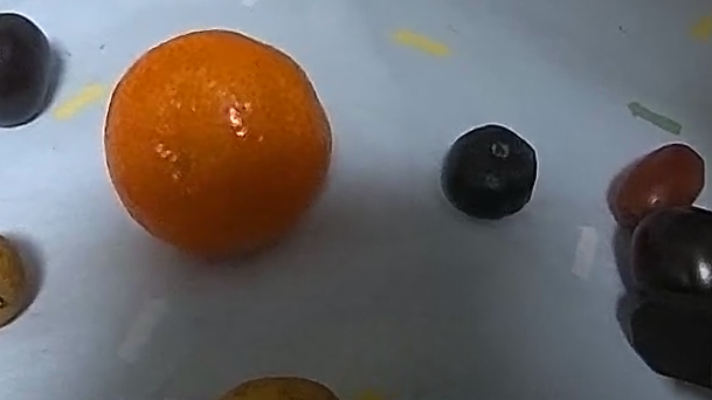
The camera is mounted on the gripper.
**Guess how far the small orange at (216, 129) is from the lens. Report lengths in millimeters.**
127 millimeters

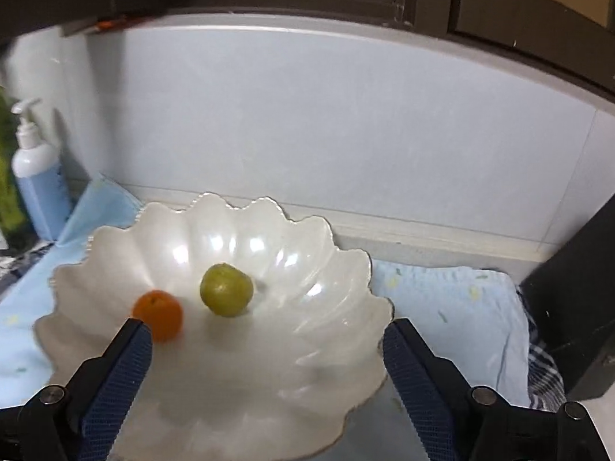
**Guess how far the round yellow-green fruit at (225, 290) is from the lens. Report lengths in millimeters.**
306 millimeters

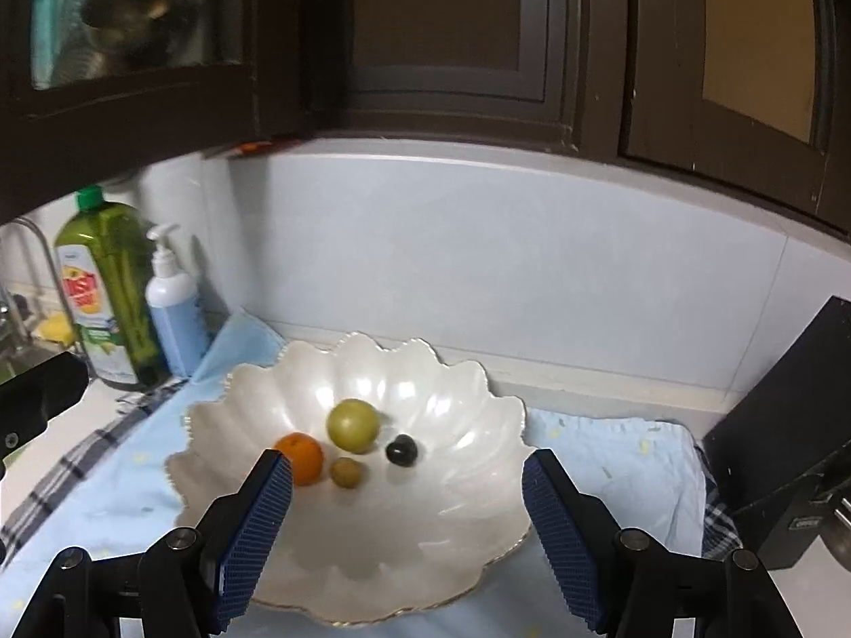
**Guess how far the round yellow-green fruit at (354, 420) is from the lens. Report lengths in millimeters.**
347 millimeters

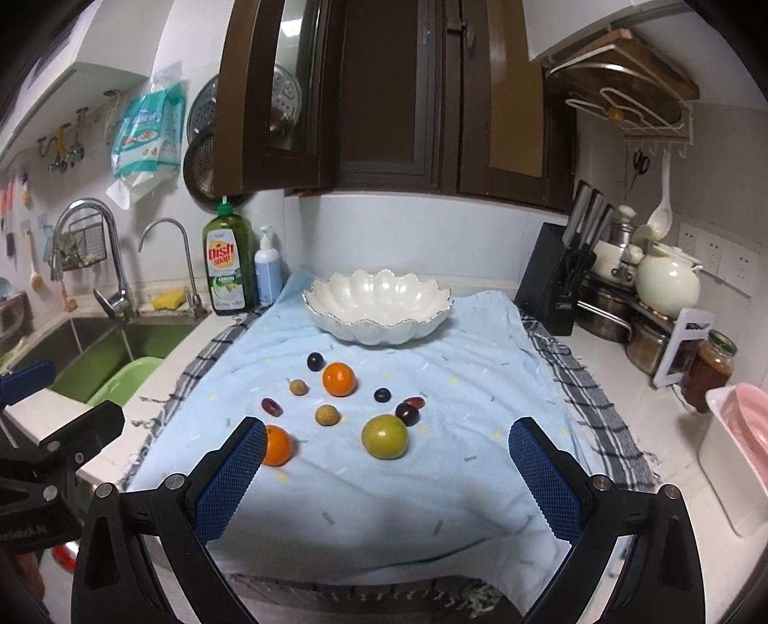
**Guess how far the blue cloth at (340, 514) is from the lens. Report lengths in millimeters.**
227 millimeters

